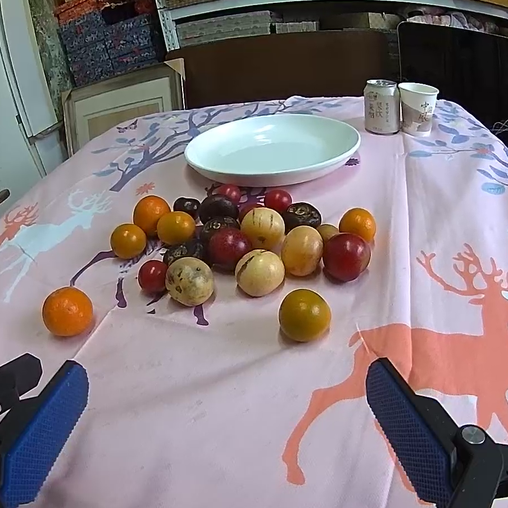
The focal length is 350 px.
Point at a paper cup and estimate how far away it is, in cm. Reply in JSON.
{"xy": [418, 108], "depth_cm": 43.4}
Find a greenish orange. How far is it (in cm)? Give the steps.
Location: (304, 315)
Edge pixels: (278, 315), (331, 315)
Size in the image = 331 - 278 = 53 px
Actual size ~ 3.4 cm
Depth = focal length * actual size / size in the image = 350 * 3.4 / 53 = 22.5 cm
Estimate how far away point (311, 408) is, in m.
0.180
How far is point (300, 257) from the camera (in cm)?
25.8
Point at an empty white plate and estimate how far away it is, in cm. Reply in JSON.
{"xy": [272, 150], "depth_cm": 47.4}
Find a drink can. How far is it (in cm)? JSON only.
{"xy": [381, 105], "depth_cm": 45.7}
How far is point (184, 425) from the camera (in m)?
0.185
